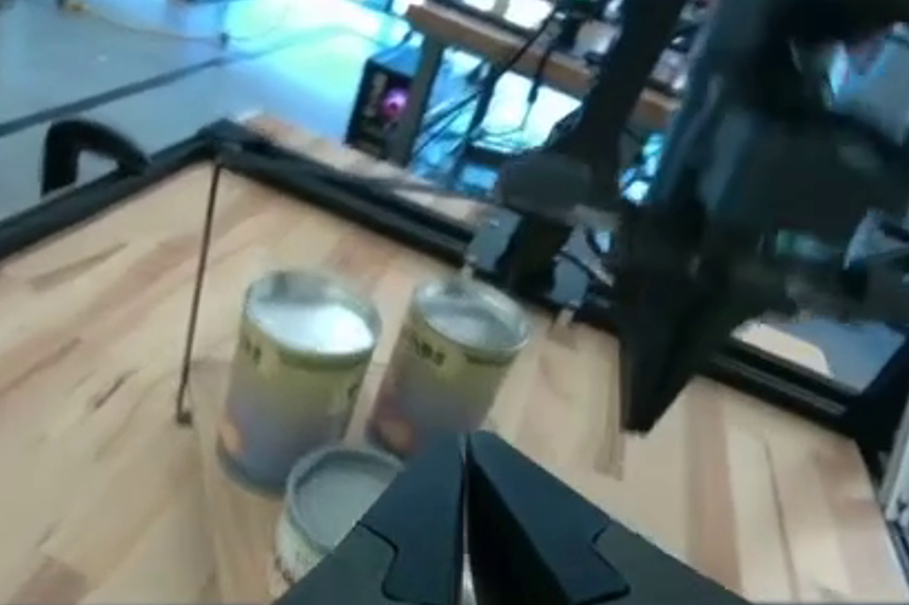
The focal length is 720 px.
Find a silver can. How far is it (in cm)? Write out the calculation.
Location: (311, 324)
Endpoints: (276, 490), (321, 273)
Size in the image = √((321 - 276)² + (490 - 273)²) = 222 px
Actual size ≈ 11.4 cm
Distance = focal length · actual size / size in the image = 720 · 11.4 / 222 = 37.0 cm
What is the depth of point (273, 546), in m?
0.349
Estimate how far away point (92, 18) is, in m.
3.607
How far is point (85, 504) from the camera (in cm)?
39.0
